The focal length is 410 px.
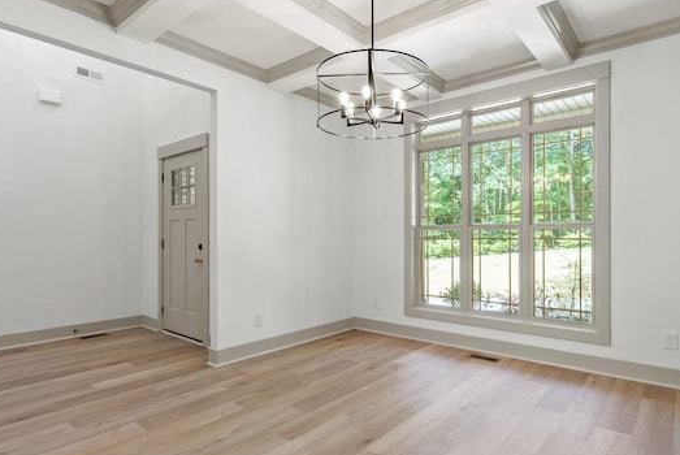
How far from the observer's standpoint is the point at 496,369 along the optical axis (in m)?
3.58

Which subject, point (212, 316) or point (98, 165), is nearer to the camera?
point (212, 316)

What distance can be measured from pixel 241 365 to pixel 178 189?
7.72 ft

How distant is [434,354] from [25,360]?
394cm

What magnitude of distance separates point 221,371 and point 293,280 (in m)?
1.29

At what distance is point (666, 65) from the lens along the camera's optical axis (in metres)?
3.23

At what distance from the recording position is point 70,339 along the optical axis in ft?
15.8

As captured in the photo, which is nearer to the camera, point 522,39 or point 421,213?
point 522,39

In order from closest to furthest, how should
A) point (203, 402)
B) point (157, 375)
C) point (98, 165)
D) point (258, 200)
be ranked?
1. point (203, 402)
2. point (157, 375)
3. point (258, 200)
4. point (98, 165)

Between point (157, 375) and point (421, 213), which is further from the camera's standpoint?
point (421, 213)

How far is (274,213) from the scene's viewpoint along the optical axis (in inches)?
176

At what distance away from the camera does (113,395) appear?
10.3 ft

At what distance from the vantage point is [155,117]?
545 cm

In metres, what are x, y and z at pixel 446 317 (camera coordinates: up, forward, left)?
(-0.99, 4.43, -1.16)

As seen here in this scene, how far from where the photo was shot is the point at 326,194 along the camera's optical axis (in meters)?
5.06

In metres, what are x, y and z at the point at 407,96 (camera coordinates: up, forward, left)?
(1.47, 4.72, -0.77)

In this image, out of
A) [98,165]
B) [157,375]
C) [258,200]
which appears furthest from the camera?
[98,165]

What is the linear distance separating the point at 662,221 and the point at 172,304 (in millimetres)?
5039

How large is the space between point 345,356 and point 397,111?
2417 mm

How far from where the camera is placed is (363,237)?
5288 mm

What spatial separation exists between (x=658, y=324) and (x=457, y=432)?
203 centimetres

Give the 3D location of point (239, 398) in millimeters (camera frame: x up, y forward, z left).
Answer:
(-1261, 3039, 733)

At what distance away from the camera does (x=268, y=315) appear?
4.35 metres
